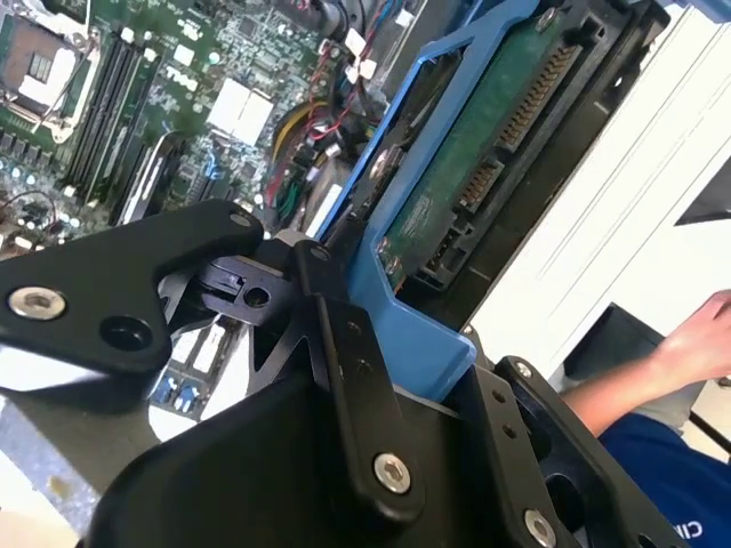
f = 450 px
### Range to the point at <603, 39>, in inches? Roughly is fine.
About 4 inches

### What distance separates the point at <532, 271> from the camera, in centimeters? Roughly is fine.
About 53 centimeters

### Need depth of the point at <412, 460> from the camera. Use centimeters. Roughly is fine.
About 7 centimeters

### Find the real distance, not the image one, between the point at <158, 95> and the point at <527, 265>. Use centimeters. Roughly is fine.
About 42 centimeters

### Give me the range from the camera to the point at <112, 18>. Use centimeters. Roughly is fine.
About 37 centimeters

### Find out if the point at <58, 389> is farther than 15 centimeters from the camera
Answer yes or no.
No

